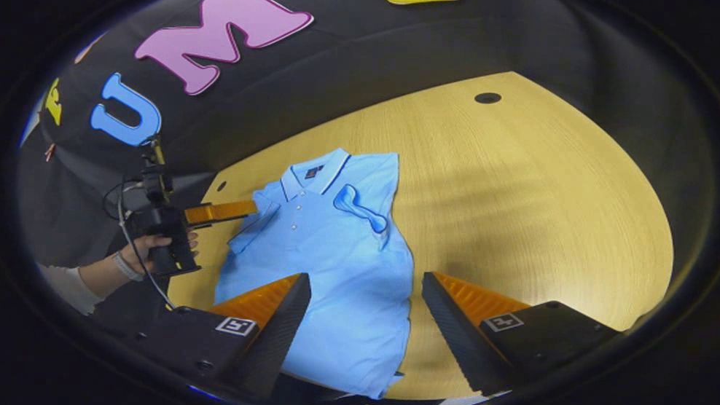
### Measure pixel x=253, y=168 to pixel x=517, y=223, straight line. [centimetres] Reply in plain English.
The real-world distance between pixel x=253, y=168 and pixel x=517, y=223 is approximately 67.5 centimetres.

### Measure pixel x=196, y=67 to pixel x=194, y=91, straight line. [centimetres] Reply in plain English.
The real-world distance between pixel x=196, y=67 and pixel x=194, y=91 is approximately 8.0 centimetres.

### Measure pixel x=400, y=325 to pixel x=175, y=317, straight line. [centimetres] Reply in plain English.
The real-world distance between pixel x=400, y=325 and pixel x=175, y=317 is approximately 22.1 centimetres.

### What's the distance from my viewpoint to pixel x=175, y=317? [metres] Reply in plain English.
Pixel x=175, y=317 appears at a camera distance of 0.063 metres.

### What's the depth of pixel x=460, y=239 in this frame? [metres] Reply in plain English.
From where the picture was taken, pixel x=460, y=239 is about 0.267 metres away.

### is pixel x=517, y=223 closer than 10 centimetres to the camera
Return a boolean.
false

